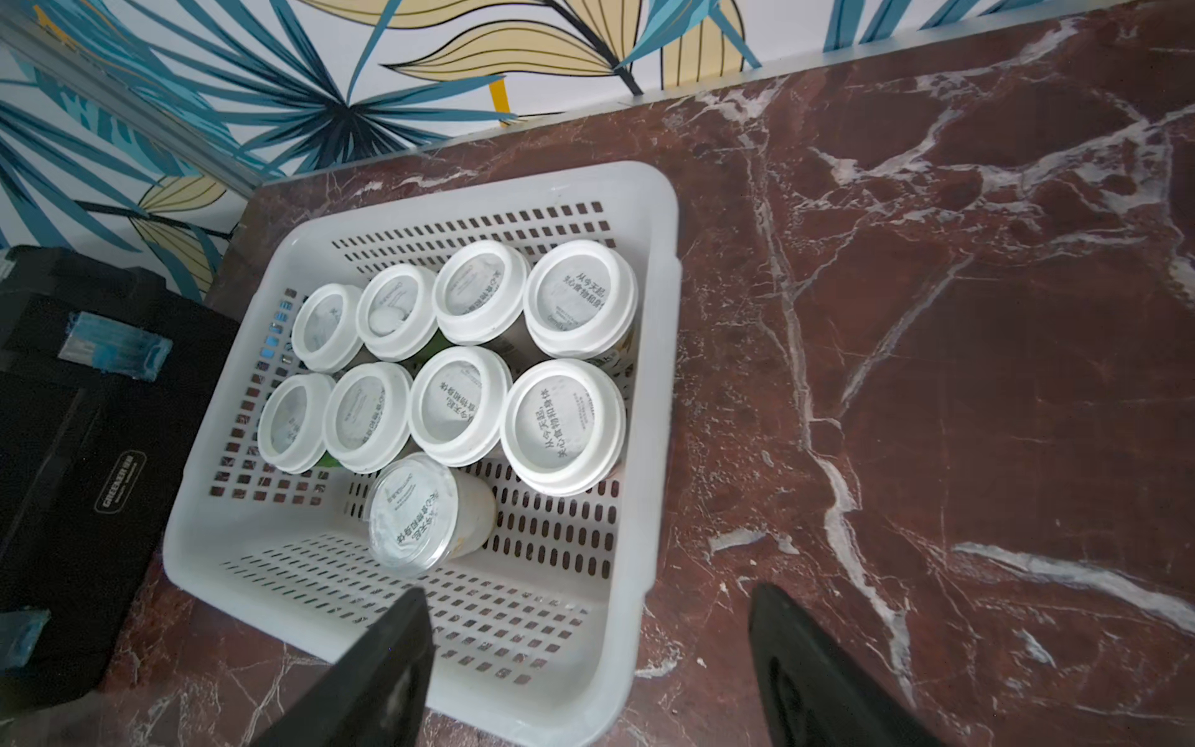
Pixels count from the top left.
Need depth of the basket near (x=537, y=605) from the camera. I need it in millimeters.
249 millimeters
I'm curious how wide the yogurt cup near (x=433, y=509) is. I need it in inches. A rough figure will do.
3 inches
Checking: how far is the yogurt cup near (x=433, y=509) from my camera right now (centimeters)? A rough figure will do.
27 centimeters
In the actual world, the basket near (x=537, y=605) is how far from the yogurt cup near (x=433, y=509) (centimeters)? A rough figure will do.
9 centimeters
